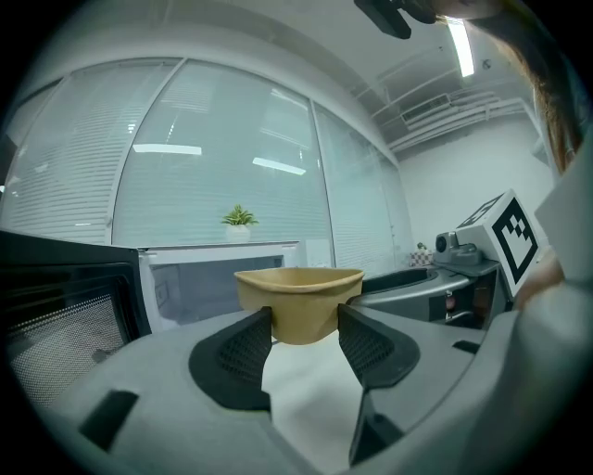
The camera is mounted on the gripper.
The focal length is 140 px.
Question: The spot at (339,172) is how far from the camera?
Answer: Close to 101.8 centimetres.

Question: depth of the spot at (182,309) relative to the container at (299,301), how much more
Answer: Something like 27.1 centimetres.

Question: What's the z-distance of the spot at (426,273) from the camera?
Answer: 12.3 centimetres.

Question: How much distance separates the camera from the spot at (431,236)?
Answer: Roughly 191.0 centimetres from the viewpoint.

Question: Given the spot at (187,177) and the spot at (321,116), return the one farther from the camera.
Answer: The more distant is the spot at (321,116).

